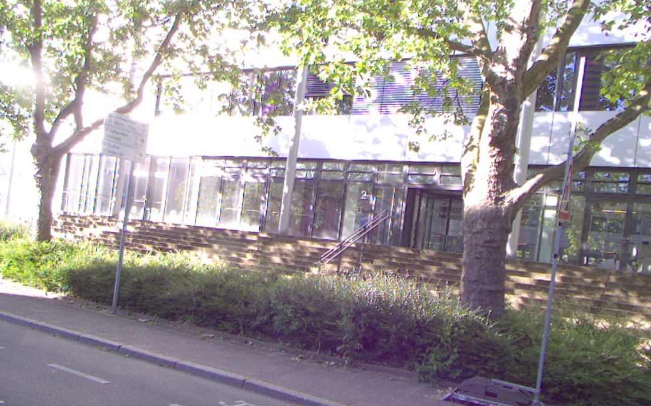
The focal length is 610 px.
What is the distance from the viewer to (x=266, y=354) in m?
9.02

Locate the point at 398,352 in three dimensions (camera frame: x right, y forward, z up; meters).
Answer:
(1.04, 8.66, -2.08)

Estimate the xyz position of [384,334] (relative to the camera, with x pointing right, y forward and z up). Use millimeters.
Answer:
(846, 8644, -1825)

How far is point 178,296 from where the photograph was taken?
10700mm

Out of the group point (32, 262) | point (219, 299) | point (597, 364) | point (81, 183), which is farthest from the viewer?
point (81, 183)

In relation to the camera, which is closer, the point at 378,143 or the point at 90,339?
the point at 90,339

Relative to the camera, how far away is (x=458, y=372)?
8026 mm

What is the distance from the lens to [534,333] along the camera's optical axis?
860cm

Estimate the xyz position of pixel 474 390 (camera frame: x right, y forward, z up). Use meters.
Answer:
(1.80, 7.28, -2.18)

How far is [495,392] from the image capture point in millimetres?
7178

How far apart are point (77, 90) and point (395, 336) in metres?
11.3

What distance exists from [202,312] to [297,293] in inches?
76.7

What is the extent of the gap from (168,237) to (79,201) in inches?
509

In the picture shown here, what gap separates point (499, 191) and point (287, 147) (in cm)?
1725

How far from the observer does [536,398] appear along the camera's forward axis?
24.8 feet

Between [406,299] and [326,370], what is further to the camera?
[406,299]

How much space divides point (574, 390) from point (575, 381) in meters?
0.16

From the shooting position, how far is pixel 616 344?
26.3ft

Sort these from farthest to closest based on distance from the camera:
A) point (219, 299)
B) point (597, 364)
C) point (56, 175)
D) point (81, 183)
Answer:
point (81, 183) > point (56, 175) > point (219, 299) > point (597, 364)

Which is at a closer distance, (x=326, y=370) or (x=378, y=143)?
(x=326, y=370)

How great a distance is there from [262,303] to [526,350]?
4.05 meters

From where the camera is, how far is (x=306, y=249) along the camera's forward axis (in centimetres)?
1888

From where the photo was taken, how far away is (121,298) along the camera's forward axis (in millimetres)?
11341
